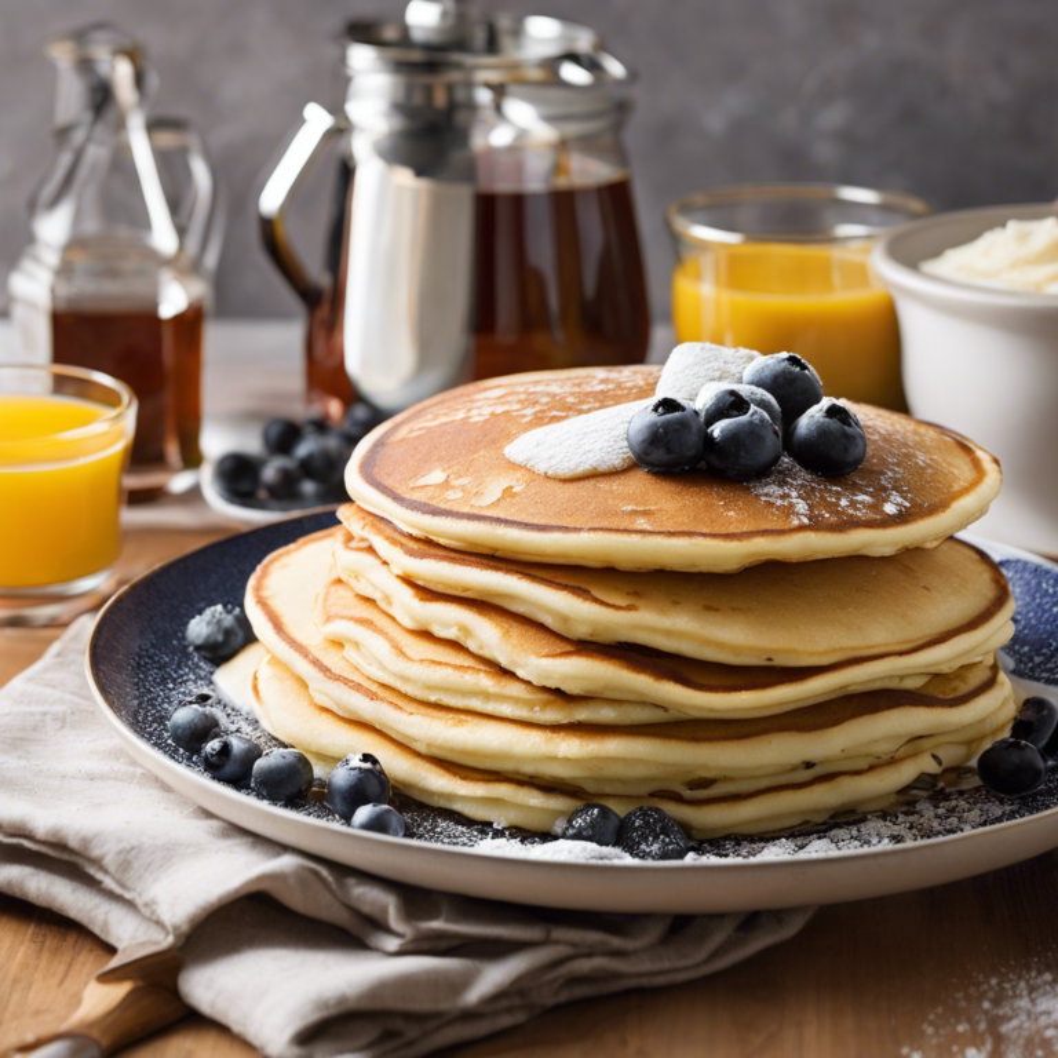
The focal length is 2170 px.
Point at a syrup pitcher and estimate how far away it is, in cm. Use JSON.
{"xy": [120, 247], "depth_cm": 64.8}
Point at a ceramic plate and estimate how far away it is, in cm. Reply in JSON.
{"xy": [248, 510], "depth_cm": 61.6}
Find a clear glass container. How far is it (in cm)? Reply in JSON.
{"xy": [792, 278], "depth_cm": 64.3}
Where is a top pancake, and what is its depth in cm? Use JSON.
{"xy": [655, 510], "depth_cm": 43.4}
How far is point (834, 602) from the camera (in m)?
0.445
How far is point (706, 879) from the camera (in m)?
0.398
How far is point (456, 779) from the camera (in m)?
0.438
